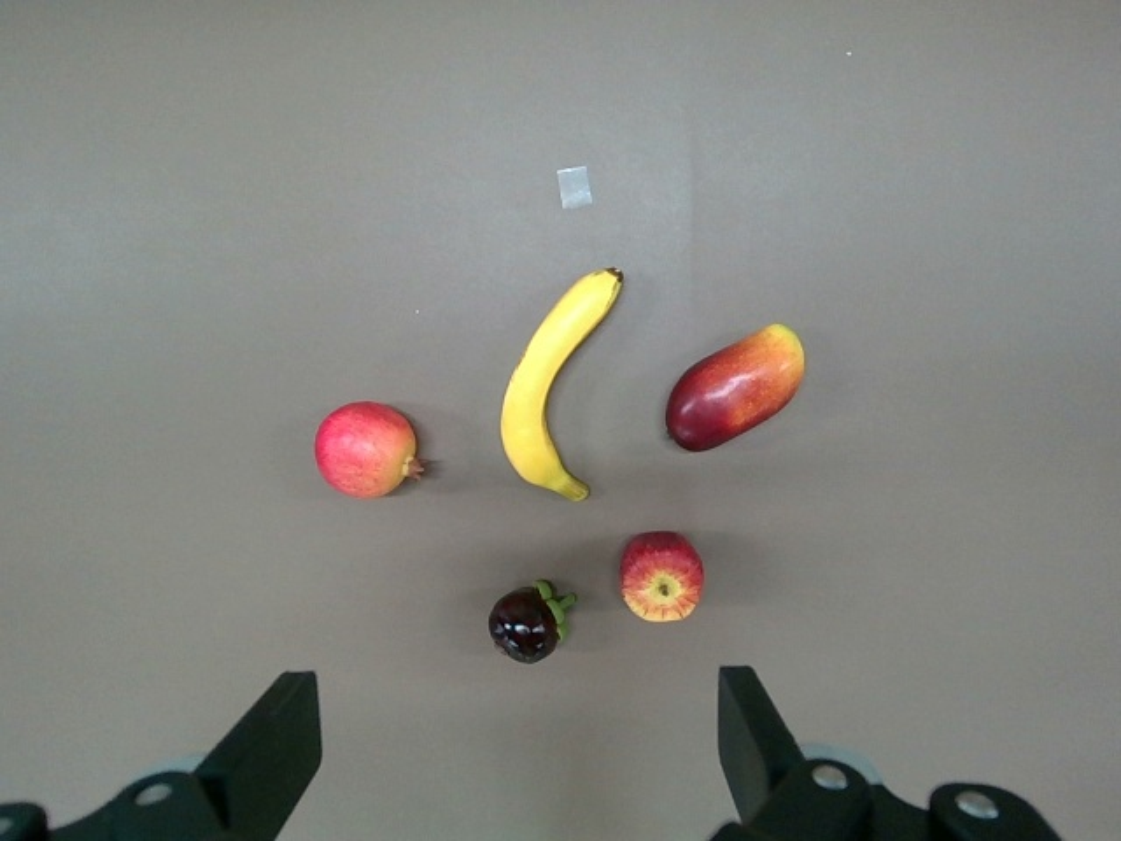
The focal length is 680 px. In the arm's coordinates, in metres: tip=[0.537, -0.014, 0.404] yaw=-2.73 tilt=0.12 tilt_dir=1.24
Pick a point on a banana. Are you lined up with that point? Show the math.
Banana: at (529, 393)
Going straight down, the gripper lands at: (593, 416)
Offset right in the picture ≈ -0.047 m
Offset up in the picture ≈ 0.025 m
Picture right, in the arm's axes = (cos(yaw), sin(yaw)) = (cos(-2.73), sin(-2.73)) = (-0.916, -0.400)
Picture up, in the arm's axes = (-sin(yaw), cos(yaw)) = (0.400, -0.916)
Move = offset right × picture right + offset up × picture up = -0.047 × (-0.916, -0.400) + 0.025 × (0.400, -0.916) = (0.053, -0.004) m
New position = tip + move = (0.537, -0.014) + (0.053, -0.004) = (0.590, -0.018) m
Distance to move = √(0.053² + (-0.004)²) = 0.053 m
Lined up (within 0.02 m)? 0.053 ≥ 0.02, so no
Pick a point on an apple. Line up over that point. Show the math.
Apple: at (661, 575)
Going straight down, the gripper lands at: (593, 416)
Offset right in the picture ≈ 0.053 m
Offset up in the picture ≈ -0.115 m
Picture right, in the arm's axes = (cos(yaw), sin(yaw)) = (cos(-2.73), sin(-2.73)) = (-0.916, -0.400)
Picture up, in the arm's axes = (-sin(yaw), cos(yaw)) = (0.400, -0.916)
Move = offset right × picture right + offset up × picture up = 0.053 × (-0.916, -0.400) + (-0.115) × (0.400, -0.916) = (-0.095, 0.084) m
New position = tip + move = (0.537, -0.014) + (-0.095, 0.084) = (0.442, 0.070) m
Distance to move = √((-0.095)² + 0.084²) = 0.127 m
Lined up before moving (within 0.02 m)? 0.127 ≥ 0.02, so no
